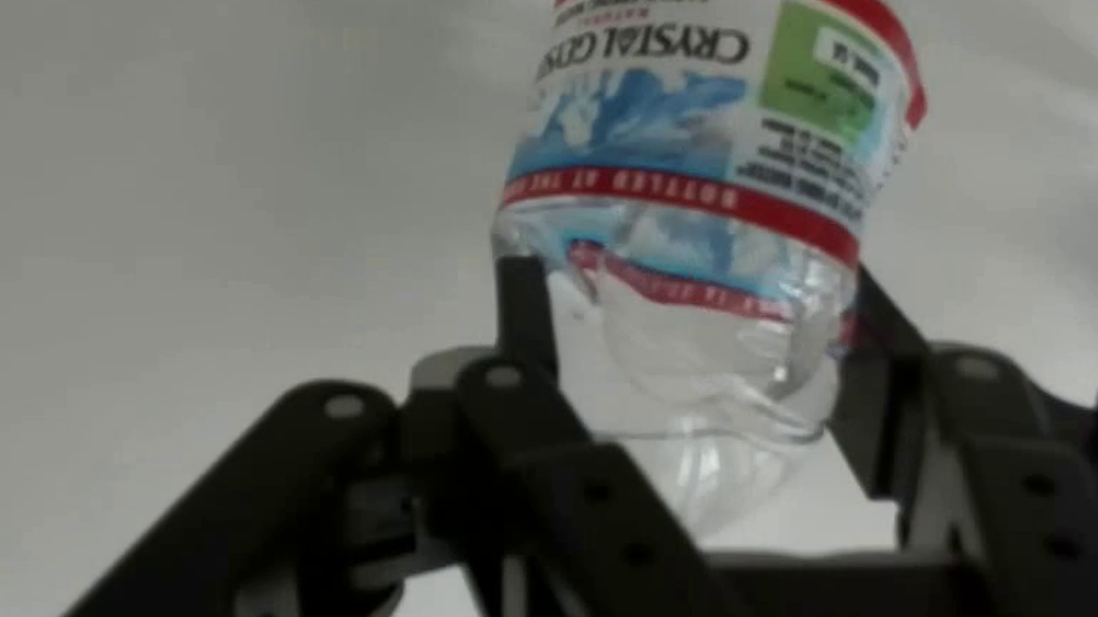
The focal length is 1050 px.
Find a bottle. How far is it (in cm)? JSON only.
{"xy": [726, 108], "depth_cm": 15.0}
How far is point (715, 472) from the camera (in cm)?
15.4
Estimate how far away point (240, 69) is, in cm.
23.3
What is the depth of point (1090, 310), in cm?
24.2
